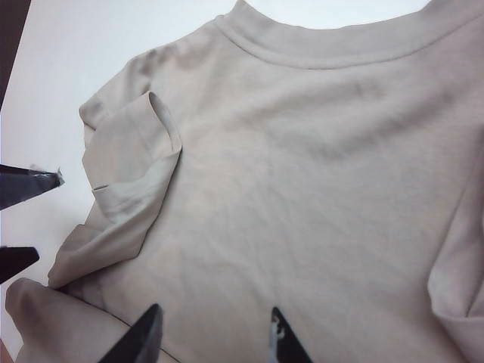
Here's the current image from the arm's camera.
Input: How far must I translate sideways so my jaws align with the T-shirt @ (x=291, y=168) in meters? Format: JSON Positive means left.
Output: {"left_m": -0.036}
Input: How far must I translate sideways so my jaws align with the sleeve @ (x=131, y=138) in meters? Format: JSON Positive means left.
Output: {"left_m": 0.097}
